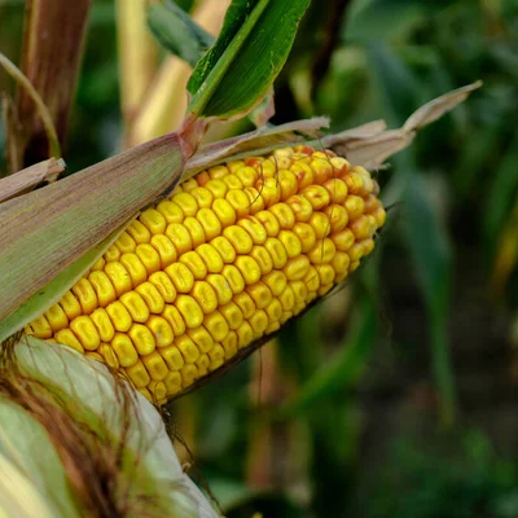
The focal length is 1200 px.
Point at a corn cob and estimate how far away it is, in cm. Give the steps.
Pixel: (219, 267)
Endpoints: (74, 347), (372, 179)
Apparent size = √((372 - 74)² + (347 - 179)²) = 342 px
Actual size ≈ 11.5 cm
Distance = focal length × actual size / apparent size = 1200 × 11.5 / 342 = 40.4 cm
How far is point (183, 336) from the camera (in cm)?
40.0
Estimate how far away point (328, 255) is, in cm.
41.3
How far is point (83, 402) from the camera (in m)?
0.379
